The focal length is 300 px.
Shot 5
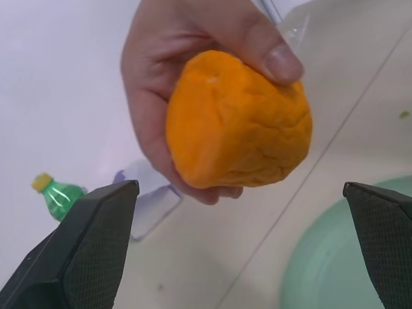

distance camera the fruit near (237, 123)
About 11.2 centimeters

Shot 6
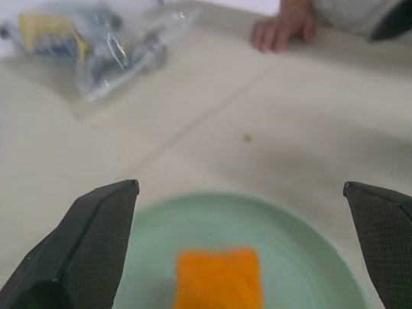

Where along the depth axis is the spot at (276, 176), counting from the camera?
About 30.1 centimeters

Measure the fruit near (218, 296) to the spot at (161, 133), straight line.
About 23.9 centimeters

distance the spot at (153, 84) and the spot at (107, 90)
About 6.6 centimeters

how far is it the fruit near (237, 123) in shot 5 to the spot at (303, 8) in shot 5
About 86.3 centimeters

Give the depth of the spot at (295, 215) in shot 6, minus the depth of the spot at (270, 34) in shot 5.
12.1 centimeters

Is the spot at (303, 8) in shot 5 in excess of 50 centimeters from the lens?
Yes

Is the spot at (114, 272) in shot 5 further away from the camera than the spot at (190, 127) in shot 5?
No

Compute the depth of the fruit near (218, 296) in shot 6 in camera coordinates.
About 16.0 centimeters

